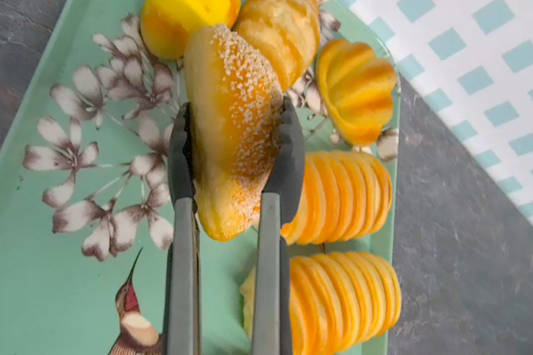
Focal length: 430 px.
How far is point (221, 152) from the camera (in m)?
0.152
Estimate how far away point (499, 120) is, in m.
0.546
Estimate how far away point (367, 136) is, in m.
0.392
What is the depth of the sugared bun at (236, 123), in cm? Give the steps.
Real span ≈ 7.0 cm
Edges: (229, 30), (245, 230)
Apparent span = √((245 − 229)² + (230 − 30)²) = 201 px
Depth = focal length × real span ÷ apparent span = 430 × 7.0 ÷ 201 = 15.0 cm
